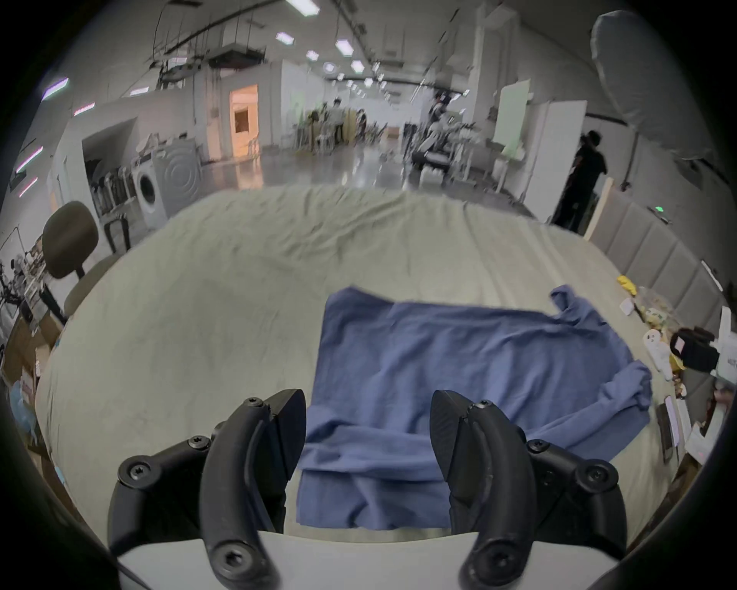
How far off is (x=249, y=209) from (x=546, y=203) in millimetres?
3151

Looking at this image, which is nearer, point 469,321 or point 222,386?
point 222,386

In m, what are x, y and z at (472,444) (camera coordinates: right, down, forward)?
(0.038, 0.055, 0.063)

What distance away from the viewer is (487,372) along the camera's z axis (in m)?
0.248

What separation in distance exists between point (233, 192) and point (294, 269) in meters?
0.700

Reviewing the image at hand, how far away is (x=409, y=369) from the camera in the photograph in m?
0.247

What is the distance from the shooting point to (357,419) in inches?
7.96

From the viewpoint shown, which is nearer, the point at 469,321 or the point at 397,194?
the point at 469,321

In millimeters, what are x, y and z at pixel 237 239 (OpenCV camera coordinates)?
(-312, -133, 450)

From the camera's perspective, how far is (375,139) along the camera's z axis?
5401 mm

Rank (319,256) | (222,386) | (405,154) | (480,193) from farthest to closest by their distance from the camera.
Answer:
(405,154)
(480,193)
(319,256)
(222,386)

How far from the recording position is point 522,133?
2.375 metres

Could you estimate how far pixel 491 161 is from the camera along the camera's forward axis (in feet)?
12.618

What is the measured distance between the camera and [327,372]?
0.788 feet

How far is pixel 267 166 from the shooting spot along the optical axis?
377.7 cm

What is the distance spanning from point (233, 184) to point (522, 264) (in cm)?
408.9

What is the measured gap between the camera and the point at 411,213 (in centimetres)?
60.9

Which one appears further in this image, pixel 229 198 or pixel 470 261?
pixel 229 198

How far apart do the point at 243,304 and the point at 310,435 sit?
22.2cm

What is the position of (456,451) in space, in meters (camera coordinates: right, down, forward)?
(0.037, 0.066, 0.072)

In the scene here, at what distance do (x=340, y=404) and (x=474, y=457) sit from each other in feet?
0.587

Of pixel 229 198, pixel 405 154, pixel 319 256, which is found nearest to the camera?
pixel 319 256

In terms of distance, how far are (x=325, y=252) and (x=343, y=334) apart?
20.8 centimetres
